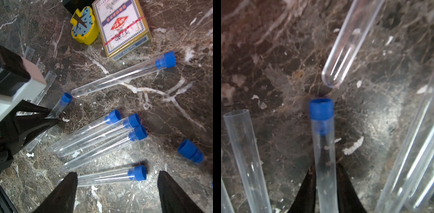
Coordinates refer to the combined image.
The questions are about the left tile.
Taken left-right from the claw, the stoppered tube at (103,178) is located 1.9 centimeters to the left.
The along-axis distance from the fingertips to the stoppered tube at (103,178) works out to 5.3 centimeters.
